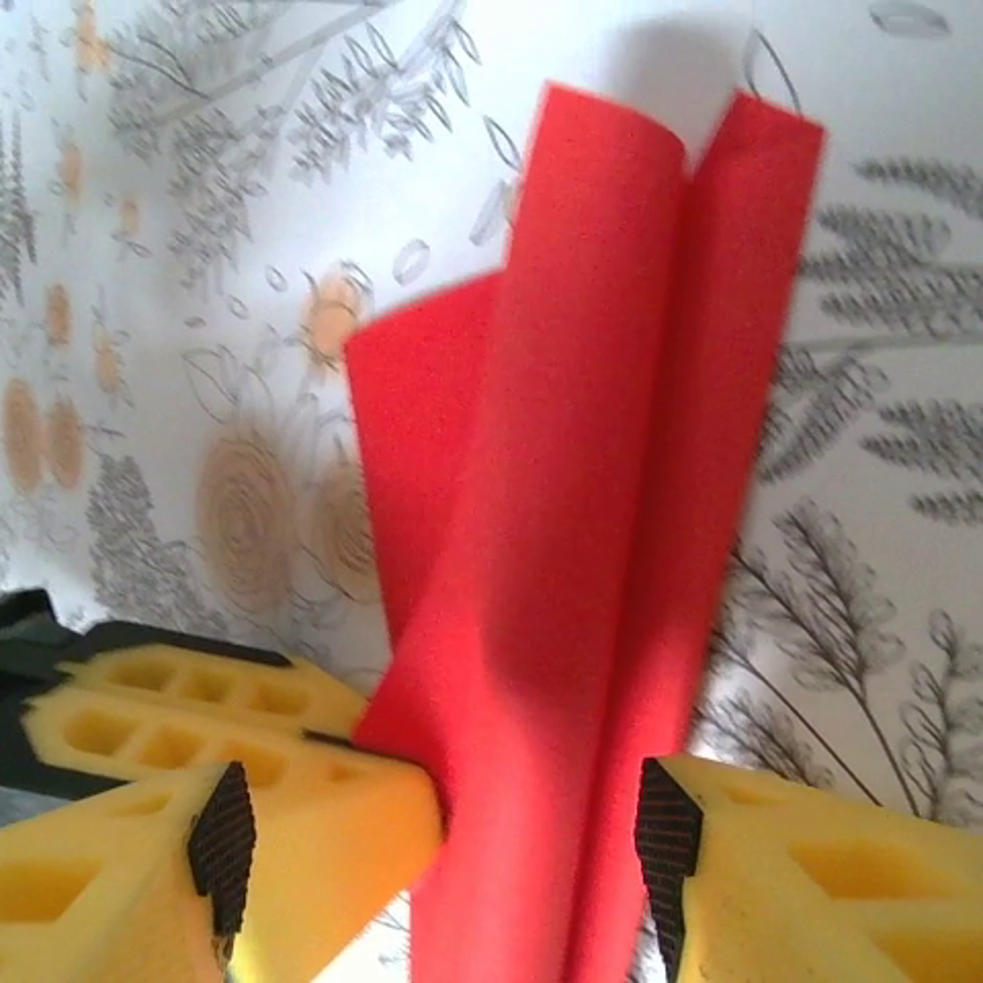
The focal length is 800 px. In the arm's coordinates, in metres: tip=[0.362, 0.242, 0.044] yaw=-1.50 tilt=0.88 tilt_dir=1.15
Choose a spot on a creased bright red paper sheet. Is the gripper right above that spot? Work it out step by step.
Creased bright red paper sheet: at (508, 398)
Spot straight below the gripper: (536, 756)
Error right in the image ≈ 0.000 m
Error up in the image ≈ 0.046 m
Image right, in the arm's axes = (cos(yaw), sin(yaw)) = (cos(-1.50), sin(-1.50)) = (0.071, -0.997)
Image up, in the arm's axes = (-sin(yaw), cos(yaw)) = (0.997, 0.071)
Move = error right × image right + error up × image up = 0.000 × (0.071, -0.997) + 0.046 × (0.997, 0.071) = (0.046, 0.003) m
Goal = tip + move = (0.362, 0.242) + (0.046, 0.003) = (0.408, 0.245) m
Distance to move = √(0.046² + 0.003²) = 0.046 m
Lined up (within 0.02 m)? 0.046 ≥ 0.02, so no
